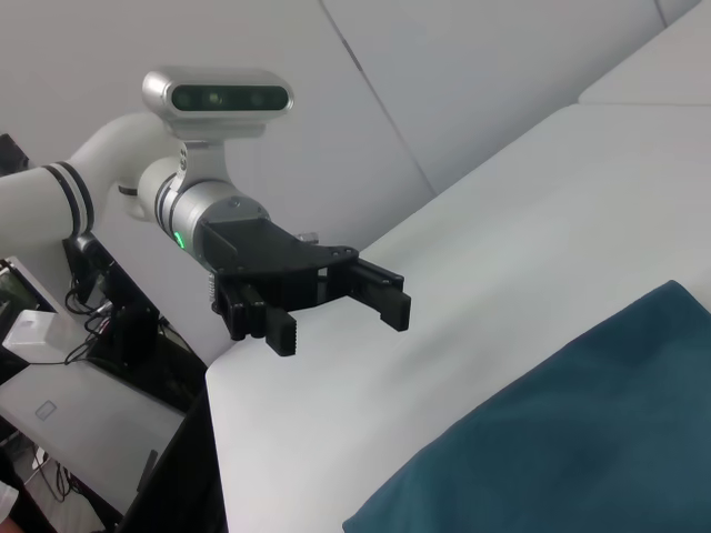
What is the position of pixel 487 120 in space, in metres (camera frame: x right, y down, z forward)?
(0.175, -0.210, 0.947)

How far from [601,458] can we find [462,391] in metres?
0.180

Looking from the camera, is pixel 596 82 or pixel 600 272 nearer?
pixel 600 272

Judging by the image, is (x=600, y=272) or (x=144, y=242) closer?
(x=600, y=272)

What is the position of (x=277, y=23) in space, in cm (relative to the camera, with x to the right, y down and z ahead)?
(-10.8, -31.3, 86.0)

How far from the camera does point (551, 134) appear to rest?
0.853 meters

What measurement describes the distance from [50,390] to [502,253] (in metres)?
1.623

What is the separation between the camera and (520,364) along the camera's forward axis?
49.8 cm

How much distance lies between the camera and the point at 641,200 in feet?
1.946

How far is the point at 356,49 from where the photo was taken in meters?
0.888

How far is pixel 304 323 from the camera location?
81.3 centimetres

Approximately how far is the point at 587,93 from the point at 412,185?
10.18 inches

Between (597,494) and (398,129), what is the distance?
0.683 meters

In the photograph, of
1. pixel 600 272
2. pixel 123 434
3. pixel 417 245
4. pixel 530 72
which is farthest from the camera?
pixel 123 434

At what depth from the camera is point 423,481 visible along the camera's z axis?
389 mm

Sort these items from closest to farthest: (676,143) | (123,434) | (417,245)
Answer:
1. (676,143)
2. (417,245)
3. (123,434)

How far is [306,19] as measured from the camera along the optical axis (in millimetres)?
865

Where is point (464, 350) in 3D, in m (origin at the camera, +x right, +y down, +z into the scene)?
(0.085, 0.066, 0.556)

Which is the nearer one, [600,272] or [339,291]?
[339,291]

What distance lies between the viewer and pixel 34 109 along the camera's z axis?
81.1 centimetres

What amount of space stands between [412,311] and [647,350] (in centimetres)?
29.4

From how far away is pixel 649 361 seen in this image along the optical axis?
1.278 ft

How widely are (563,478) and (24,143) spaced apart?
0.742 metres
